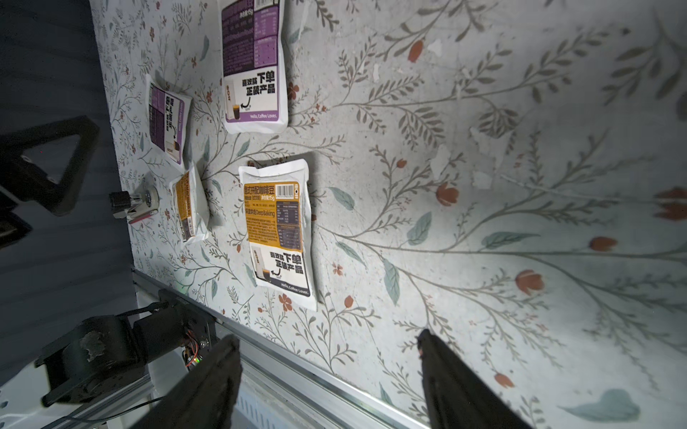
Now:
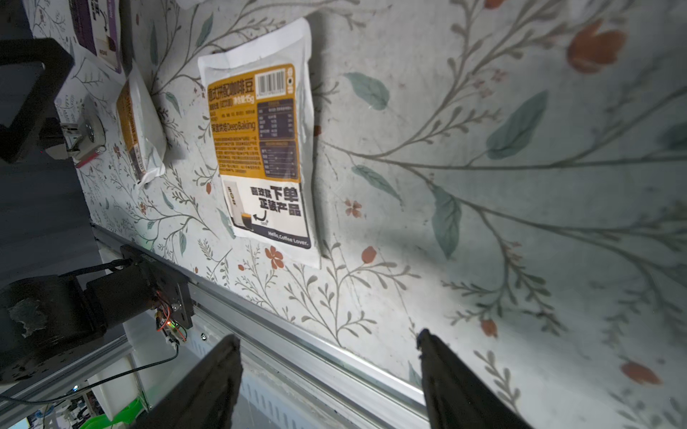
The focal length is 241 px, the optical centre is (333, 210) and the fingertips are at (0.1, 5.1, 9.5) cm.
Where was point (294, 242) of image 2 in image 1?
[299, 291]
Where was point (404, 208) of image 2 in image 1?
[368, 271]
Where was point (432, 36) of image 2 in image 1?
[374, 176]
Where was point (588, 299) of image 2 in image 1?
[470, 332]
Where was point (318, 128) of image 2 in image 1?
[314, 216]
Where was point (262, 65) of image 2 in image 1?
[280, 179]
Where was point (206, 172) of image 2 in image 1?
[238, 236]
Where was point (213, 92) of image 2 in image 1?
[248, 189]
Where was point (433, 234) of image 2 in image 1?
[385, 289]
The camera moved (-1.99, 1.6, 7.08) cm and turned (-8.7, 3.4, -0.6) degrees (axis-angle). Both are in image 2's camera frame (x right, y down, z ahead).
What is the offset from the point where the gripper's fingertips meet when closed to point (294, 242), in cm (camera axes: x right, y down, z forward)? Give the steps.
In image 1: (299, 291)
Lens distortion: small, but non-square pixels can throw off triangulation
Depth ≈ 15.3 cm
Right of the camera ≈ -2.4 cm
Down from the camera ≈ 1.9 cm
Offset = (right, down, depth) - fingertips = (-2.4, 1.9, 15.3) - (0.1, 5.1, 9.5) = (-2.5, -3.2, 5.8) cm
Between the fingers? no
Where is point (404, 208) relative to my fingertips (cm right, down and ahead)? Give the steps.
In image 1: (368, 271)
Lens distortion: small
Without the rotation = (368, 271) rotated by (8.7, -3.4, 0.6) degrees = (352, 233)
Shift in x = 352 - 404 = -52 px
Pixels from centre = 352 - 333 = 19 px
Depth = (focal length · move right - pixels from centre · move ahead) / shift = (241 · (-1.99) - 19 · 7.08) / (-52) = (-479.59 - 134.52) / (-52) = -614.11 / (-52) = 11.8 cm
Right of the camera = (x - centre x) · depth / focal length = (404 - 333) · 11.8 / 241 = 3.5 cm
Down from the camera = (y - centre y) · depth / focal length = (208 - 210) · 11.8 / 241 = -0.1 cm
Offset = (right, down, depth) - fingertips = (3.5, -0.1, 11.8) - (0.1, 5.1, 9.5) = (3.4, -5.2, 2.3) cm
Between the fingers? no
